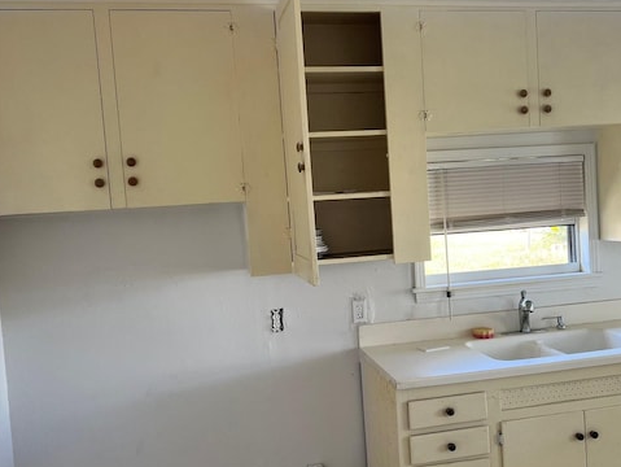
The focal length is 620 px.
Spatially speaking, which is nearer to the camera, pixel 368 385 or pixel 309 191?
pixel 309 191

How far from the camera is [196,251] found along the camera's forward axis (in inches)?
106

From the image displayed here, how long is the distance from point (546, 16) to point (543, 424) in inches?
66.5

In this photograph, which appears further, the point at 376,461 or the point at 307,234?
the point at 376,461

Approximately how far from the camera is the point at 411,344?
9.14 ft

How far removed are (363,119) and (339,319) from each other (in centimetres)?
91

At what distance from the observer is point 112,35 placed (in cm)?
238

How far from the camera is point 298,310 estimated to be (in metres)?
2.77

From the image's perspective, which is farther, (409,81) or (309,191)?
(409,81)

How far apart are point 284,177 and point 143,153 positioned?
1.80ft

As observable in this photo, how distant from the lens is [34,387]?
102 inches

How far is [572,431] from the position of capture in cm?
237

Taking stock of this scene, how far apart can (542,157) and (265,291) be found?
1.46m

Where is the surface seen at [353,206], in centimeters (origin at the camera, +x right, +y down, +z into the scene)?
(19, -12, 280)

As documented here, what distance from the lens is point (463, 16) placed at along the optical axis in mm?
2552

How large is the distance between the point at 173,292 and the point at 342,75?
116 centimetres

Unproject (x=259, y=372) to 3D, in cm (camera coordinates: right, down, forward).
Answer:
(-22, 62, 275)

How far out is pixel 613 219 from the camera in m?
2.90

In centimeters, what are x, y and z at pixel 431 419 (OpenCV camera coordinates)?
(45, 69, 228)

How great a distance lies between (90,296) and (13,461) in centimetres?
73

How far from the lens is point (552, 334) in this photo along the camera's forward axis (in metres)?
2.81
